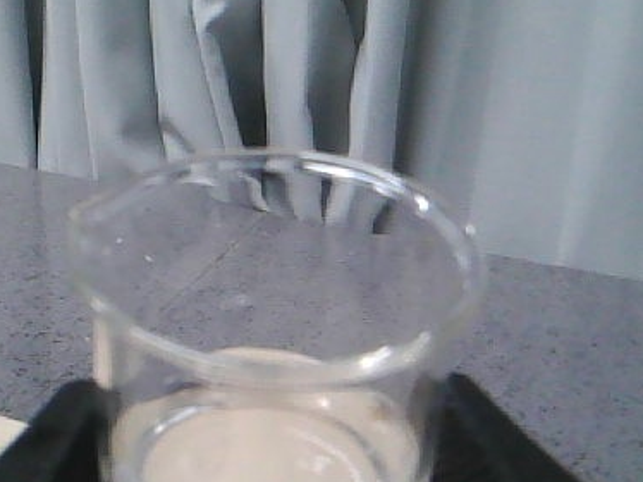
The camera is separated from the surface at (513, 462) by 0.09 metres.
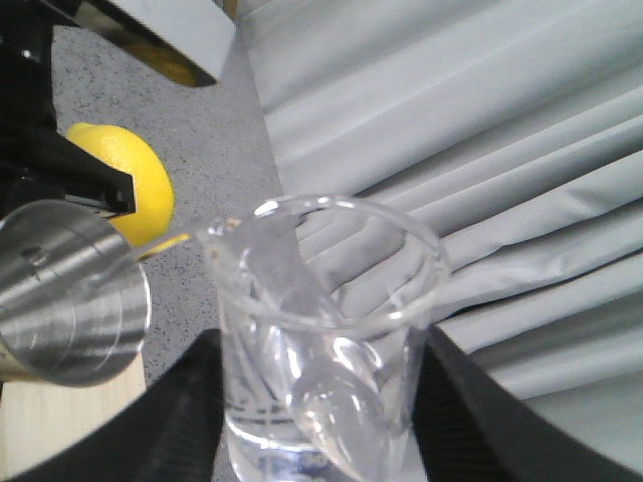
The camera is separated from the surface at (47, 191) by 0.16 metres.
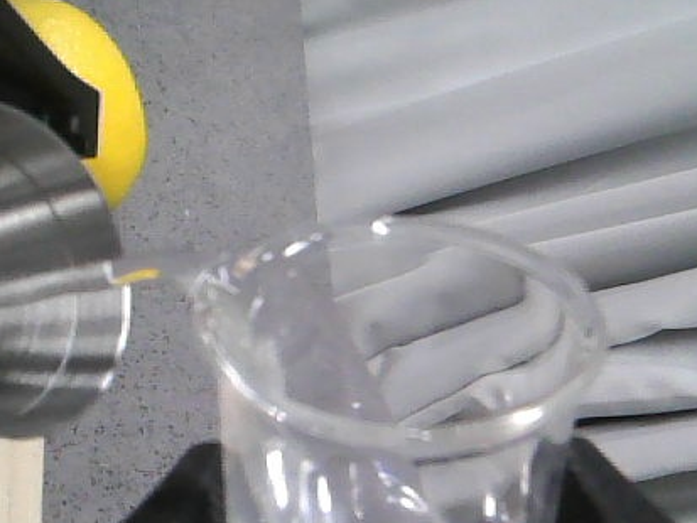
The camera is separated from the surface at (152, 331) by 0.45 metres.
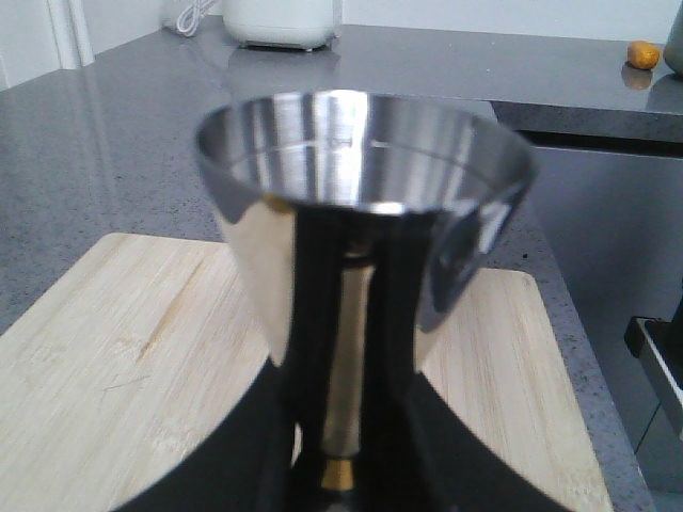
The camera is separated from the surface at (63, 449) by 0.21 metres.
